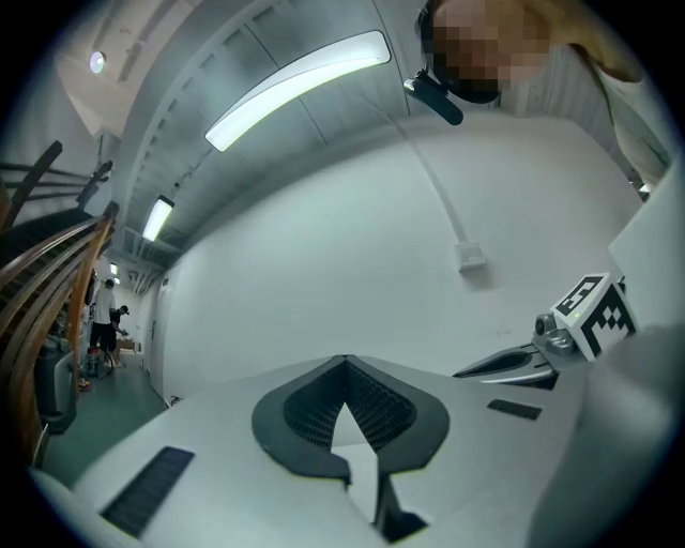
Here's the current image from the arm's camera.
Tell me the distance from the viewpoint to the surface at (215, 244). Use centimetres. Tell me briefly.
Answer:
The estimated depth of the surface at (215, 244) from the camera is 133.1 cm.
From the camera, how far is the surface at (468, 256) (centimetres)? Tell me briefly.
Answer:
Seen from the camera, the surface at (468, 256) lies at a depth of 44.8 cm.
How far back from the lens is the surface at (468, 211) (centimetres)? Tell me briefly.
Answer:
Seen from the camera, the surface at (468, 211) lies at a depth of 53.0 cm.
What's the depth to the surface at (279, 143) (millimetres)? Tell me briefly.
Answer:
The camera is separated from the surface at (279, 143) by 1111 mm.
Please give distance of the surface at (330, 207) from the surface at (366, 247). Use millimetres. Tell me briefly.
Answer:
Straight-line distance, the surface at (330, 207) to the surface at (366, 247): 347 mm.
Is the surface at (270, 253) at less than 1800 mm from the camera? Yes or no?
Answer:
Yes.
